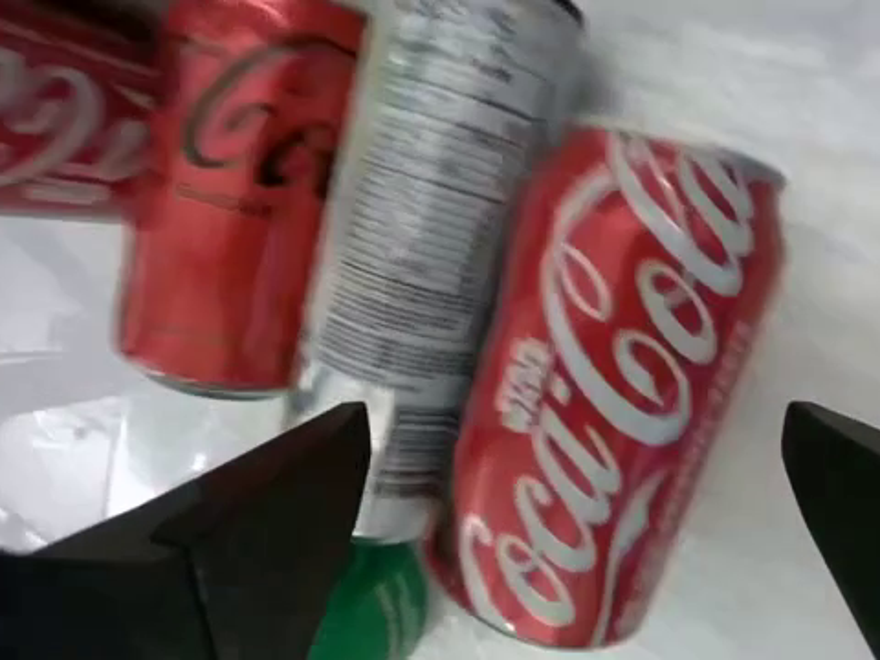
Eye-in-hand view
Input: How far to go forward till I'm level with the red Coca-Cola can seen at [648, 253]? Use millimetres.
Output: 19 millimetres more.
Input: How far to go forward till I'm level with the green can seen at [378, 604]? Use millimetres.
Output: 50 millimetres more.
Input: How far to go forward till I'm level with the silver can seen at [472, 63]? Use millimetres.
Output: 58 millimetres more.
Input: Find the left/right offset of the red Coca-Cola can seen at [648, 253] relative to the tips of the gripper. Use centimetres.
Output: My estimate is 1.3 centimetres to the right.
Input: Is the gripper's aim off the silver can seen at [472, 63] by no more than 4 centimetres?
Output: No
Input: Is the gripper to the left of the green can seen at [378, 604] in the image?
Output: No
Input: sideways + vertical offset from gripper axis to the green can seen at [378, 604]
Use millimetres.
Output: To line the gripper up with the green can seen at [378, 604] in its own frame, it should move 58 millimetres to the left and 91 millimetres down.
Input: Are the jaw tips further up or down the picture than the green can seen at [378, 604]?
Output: The jaw tips are further up in the picture.
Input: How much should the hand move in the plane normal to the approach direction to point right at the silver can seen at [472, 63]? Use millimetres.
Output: It's 24 millimetres to the left and 66 millimetres up.
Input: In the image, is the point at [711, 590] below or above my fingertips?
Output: In the image, the point at [711, 590] is below the fingertips.
